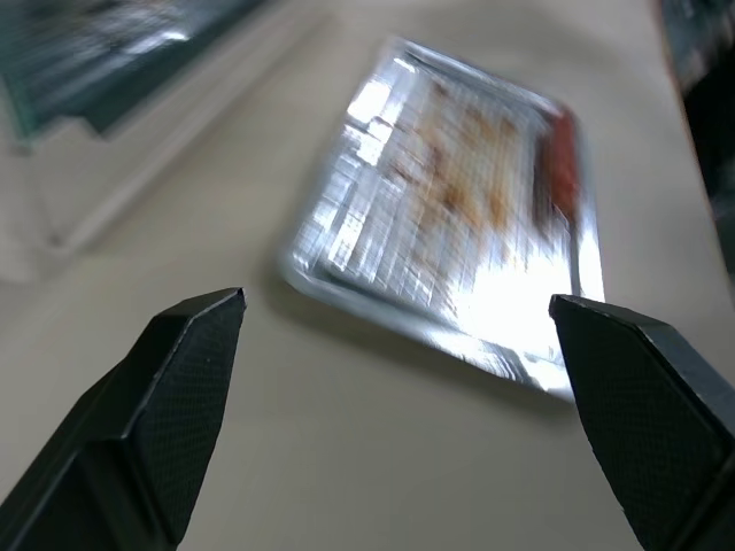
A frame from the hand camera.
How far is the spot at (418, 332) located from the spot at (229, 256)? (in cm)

Approximately 7.8 centimeters.

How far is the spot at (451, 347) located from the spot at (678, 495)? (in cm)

Approximately 11.7 centimeters.

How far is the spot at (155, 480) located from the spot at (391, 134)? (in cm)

Approximately 21.5 centimeters.

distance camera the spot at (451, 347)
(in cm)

Approximately 17.8 centimeters.

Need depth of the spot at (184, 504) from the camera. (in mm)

Approximately 70 millimeters.

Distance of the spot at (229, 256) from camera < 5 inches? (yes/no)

No.

